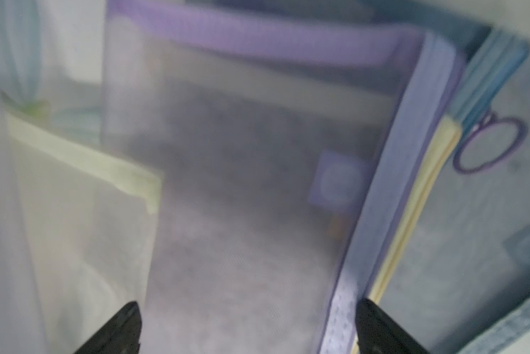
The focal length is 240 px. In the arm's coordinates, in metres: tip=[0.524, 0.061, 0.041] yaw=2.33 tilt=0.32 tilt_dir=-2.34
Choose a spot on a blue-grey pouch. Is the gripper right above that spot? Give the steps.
Blue-grey pouch: pixel (523, 198)
Going straight down, the gripper lands at: (249, 265)
Error right in the picture ≈ 0.127 m
Error up in the picture ≈ 0.035 m
Picture right, in the arm's axes = (cos(yaw), sin(yaw)) = (cos(2.33), sin(2.33)) = (-0.688, 0.725)
Picture up, in the arm's axes = (-sin(yaw), cos(yaw)) = (-0.725, -0.688)
Move = error right · picture right + error up · picture up = 0.127 · (-0.688, 0.725) + 0.035 · (-0.725, -0.688) = (-0.113, 0.068) m
New position = tip + move = (0.524, 0.061) + (-0.113, 0.068) = (0.411, 0.129) m
Distance to move = √((-0.113)² + 0.068²) = 0.132 m
Lined up (within 0.02 m)? 0.132 ≥ 0.02, so no
